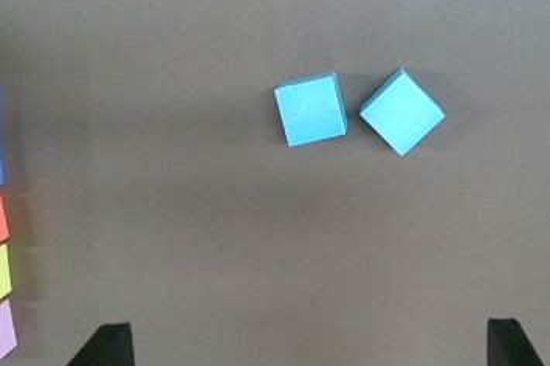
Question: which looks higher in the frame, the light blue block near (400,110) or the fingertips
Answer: The light blue block near (400,110)

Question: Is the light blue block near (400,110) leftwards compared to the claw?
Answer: Nope

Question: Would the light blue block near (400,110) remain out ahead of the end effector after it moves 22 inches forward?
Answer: Nope

